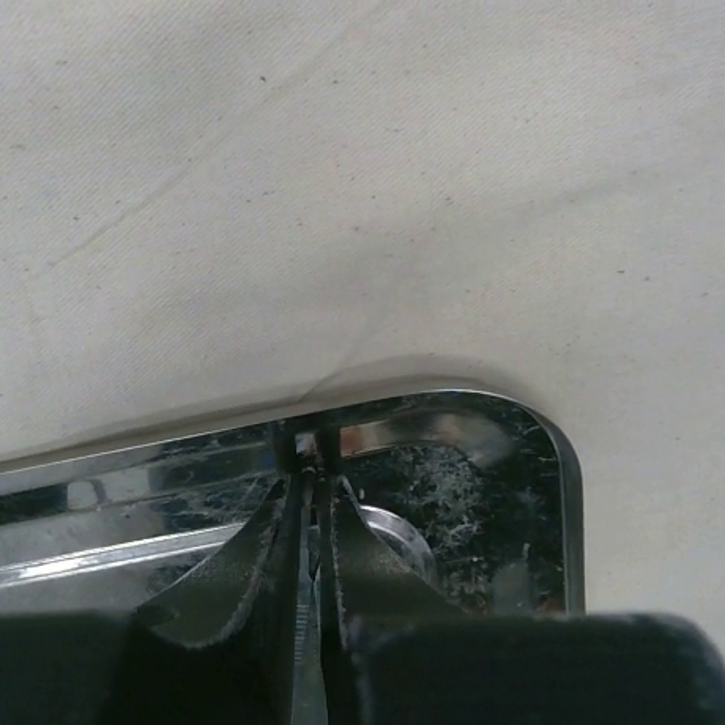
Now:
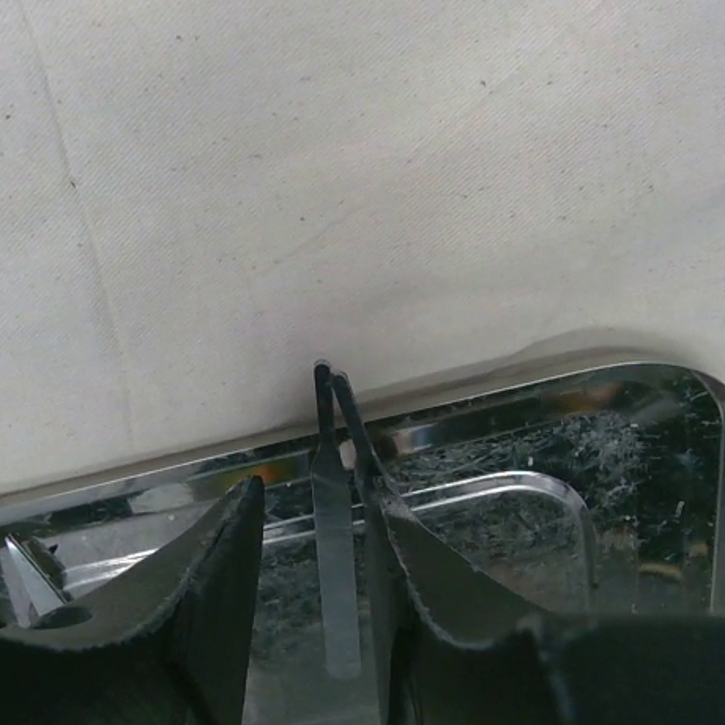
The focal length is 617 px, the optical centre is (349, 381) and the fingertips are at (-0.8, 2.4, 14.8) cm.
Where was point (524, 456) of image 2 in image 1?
[354, 488]
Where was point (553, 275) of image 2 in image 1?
[354, 291]
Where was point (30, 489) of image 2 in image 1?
out of view
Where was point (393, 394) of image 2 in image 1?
[195, 414]
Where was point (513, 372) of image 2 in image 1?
[326, 397]
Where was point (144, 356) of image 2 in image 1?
out of view
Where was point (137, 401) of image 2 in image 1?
out of view
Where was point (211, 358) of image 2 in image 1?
out of view
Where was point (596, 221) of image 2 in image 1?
[392, 234]
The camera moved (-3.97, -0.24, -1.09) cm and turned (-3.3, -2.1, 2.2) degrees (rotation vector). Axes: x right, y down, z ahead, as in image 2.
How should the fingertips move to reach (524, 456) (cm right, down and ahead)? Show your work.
In image 1: (354, 488)
Lens distortion: small
Without the rotation = (354, 488) rotated by (3.3, 2.1, -2.2) degrees = (380, 451)
Shift in x = 380 - 524 = -144 px
Pixels from centre = 380 - 349 = 31 px
Depth = (focal length × move right - pixels from centre × move ahead) / shift = (617 × (-3.97) - 31 × (-1.09)) / (-144) = (-2449.49 - (-33.79)) / (-144) = -2415.7 / (-144) = 16.8 cm
Right of the camera = (x - centre x) × depth / focal length = (524 - 349) × 16.8 / 617 = 4.8 cm
Down from the camera = (y - centre y) × depth / focal length = (456 - 381) × 16.8 / 617 = 2.0 cm
Offset = (right, down, depth) - fingertips = (4.8, 2.0, 16.8) - (-0.8, 2.4, 14.8) = (5.6, -0.4, 2.0) cm
Would the fingertips close on that exact spot? no
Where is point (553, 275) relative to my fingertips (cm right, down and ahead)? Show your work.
In image 1: (354, 291)
Lens distortion: small
Without the rotation = (354, 291) rotated by (3.3, 2.1, -2.2) degrees = (373, 254)
Shift in x = 373 - 553 = -180 px
Pixels from centre = 373 - 349 = 24 px
Depth = (focal length × move right - pixels from centre × move ahead) / shift = (617 × (-3.97) - 24 × (-1.09)) / (-180) = (-2449.49 - (-26.16)) / (-180) = -2423.33 / (-180) = 13.5 cm
Right of the camera = (x - centre x) × depth / focal length = (553 - 349) × 13.5 / 617 = 4.5 cm
Down from the camera = (y - centre y) × depth / focal length = (275 - 381) × 13.5 / 617 = -2.3 cm
Offset = (right, down, depth) - fingertips = (4.5, -2.3, 13.5) - (-0.8, 2.4, 14.8) = (5.3, -4.7, -1.3) cm
Would the fingertips close on that exact spot? no
